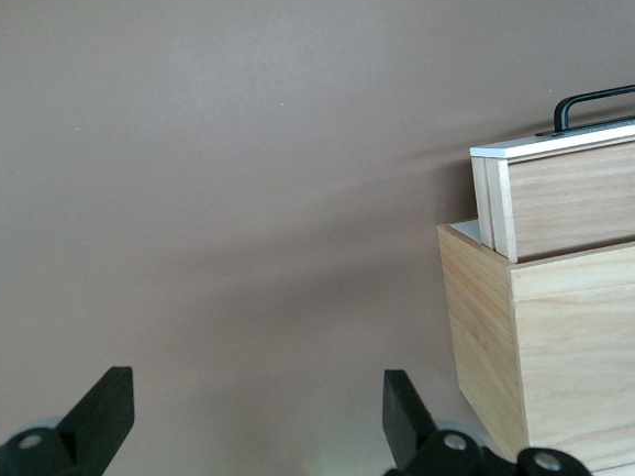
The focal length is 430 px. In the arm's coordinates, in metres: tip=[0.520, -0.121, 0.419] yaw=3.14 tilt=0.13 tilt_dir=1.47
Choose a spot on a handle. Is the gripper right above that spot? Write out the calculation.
Handle: pixel (563, 108)
Going straight down, the gripper lands at: (283, 195)
Gap right in the picture ~ 0.276 m
Gap up in the picture ~ 0.106 m
Picture right, in the arm's axes = (cos(yaw), sin(yaw)) = (cos(3.14), sin(3.14)) = (-1.000, 0.002)
Picture up, in the arm's axes = (-sin(yaw), cos(yaw)) = (-0.002, -1.000)
Move = gap right * picture right + gap up * picture up = 0.276 * (-1.000, 0.002) + 0.106 * (-0.002, -1.000) = (-0.276, -0.105) m
Target = tip + move = (0.520, -0.121) + (-0.276, -0.105) = (0.244, -0.226) m
Distance to move = sqrt((-0.276)**2 + (-0.105)**2) = 0.295 m
Lined up (within 0.02 m)? 0.295 >= 0.02, so no
